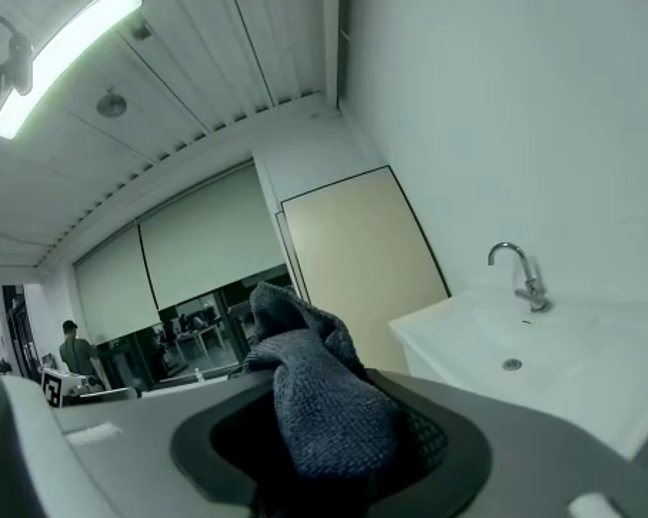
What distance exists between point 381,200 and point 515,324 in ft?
4.09

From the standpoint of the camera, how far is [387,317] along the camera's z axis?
1.43 meters

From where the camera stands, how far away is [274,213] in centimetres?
213.4

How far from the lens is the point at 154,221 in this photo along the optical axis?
2.46 m

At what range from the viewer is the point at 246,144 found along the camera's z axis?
7.140 ft

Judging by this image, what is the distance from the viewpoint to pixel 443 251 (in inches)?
51.05

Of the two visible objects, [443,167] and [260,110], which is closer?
[443,167]

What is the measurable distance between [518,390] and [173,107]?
2910mm

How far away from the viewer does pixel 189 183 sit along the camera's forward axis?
233.2 cm

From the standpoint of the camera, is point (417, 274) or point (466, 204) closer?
point (466, 204)

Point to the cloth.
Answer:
(320, 410)

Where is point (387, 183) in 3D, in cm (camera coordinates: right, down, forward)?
(50.7, -61.3, 163.5)

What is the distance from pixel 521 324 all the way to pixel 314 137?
2.34 m

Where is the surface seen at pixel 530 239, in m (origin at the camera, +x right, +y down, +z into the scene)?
(0.745, -0.076, 0.588)

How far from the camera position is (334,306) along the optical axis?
4.906 feet

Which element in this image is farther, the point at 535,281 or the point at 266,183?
the point at 266,183

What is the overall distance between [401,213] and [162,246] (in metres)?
2.82

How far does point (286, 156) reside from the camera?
2151 mm

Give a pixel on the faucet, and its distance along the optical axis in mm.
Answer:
[534, 294], 561 mm
